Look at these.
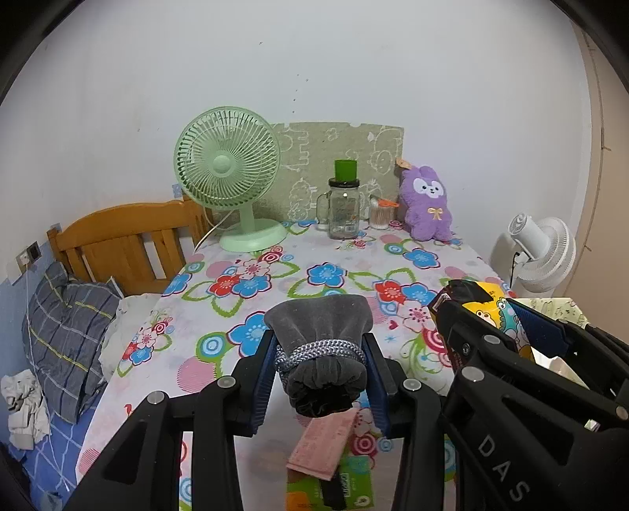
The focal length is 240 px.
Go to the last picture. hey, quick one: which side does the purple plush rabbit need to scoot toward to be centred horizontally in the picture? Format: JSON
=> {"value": "left"}
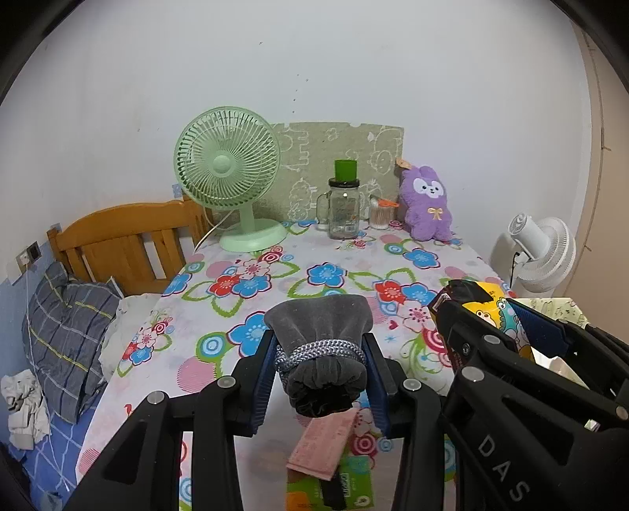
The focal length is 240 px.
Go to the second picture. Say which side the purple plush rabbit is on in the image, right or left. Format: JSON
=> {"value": "right"}
